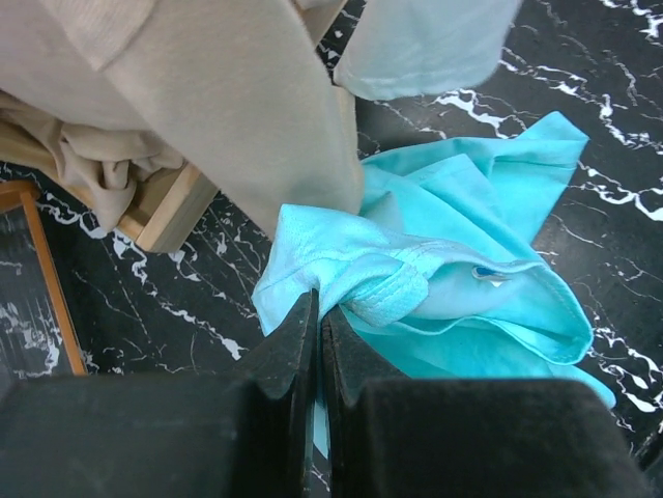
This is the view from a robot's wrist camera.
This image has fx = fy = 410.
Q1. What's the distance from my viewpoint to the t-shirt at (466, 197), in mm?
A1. Looks like 335 millimetres.

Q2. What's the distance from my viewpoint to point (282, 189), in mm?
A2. Looks like 167 millimetres.

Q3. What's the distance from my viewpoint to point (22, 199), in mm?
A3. Looks like 397 millimetres.

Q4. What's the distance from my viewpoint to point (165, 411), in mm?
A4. Looks like 32 millimetres.

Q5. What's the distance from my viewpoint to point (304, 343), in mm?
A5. Looks like 96 millimetres.

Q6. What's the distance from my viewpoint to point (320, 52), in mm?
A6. Looks like 393 millimetres.

